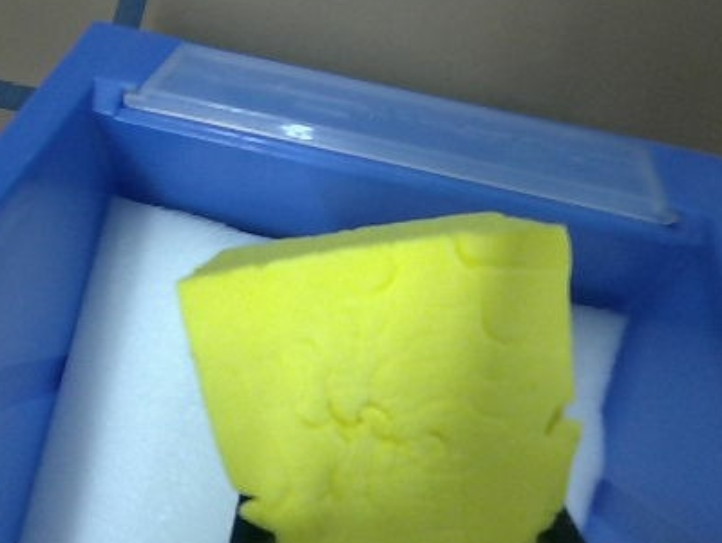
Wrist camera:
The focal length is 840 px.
[request] Let me check the distance from the spot at pixel 643,67 to the spot at pixel 493,209. (in millimeters) Roughly is fine.
[reply] 110mm.
[request] how far away is the spot at pixel 203,136 from the camera in this shot
(in millimeters) Roughly is fine.
[reply] 222mm.
[request] Guess how far the spot at pixel 272,44 is from the lens. (in millimeters) Roughly is fine.
[reply] 291mm.
[request] Which of the spot at pixel 113,167 and the spot at pixel 643,67 is at the greater distance from the camera?
[reply] The spot at pixel 643,67.
[request] For the log: distance between the spot at pixel 272,44 and the spot at pixel 446,100 in millimeters? Roughly is fine.
[reply] 68mm.
[request] What's the depth to the spot at pixel 634,476 in millimeters? Roughly is fine.
[reply] 237mm.
[request] For this image, determine the depth of the spot at pixel 493,209. (in millimeters) Roughly is fine.
[reply] 227mm.
